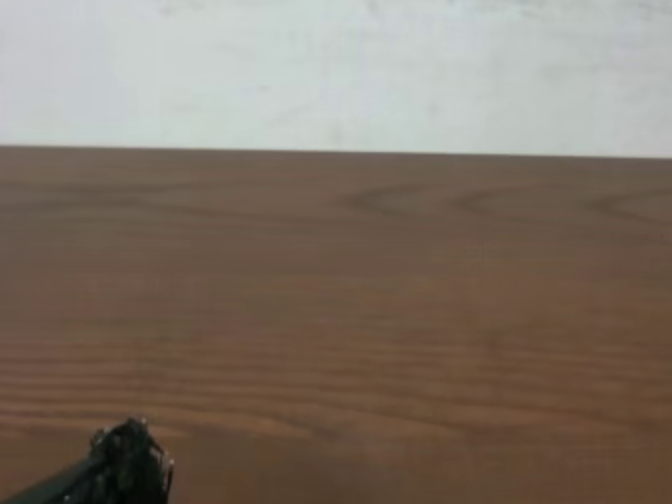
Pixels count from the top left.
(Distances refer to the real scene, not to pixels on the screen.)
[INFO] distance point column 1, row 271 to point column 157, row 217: 10.9 centimeters.
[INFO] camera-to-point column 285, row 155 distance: 62.3 centimeters.
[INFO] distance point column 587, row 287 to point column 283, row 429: 22.2 centimeters.
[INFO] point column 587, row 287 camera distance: 41.9 centimeters.
